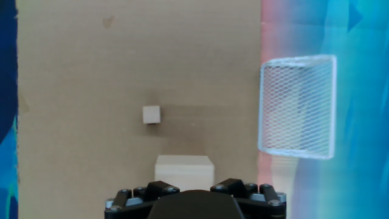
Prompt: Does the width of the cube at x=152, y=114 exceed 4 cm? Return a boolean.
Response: false

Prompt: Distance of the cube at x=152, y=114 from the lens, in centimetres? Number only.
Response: 32.0

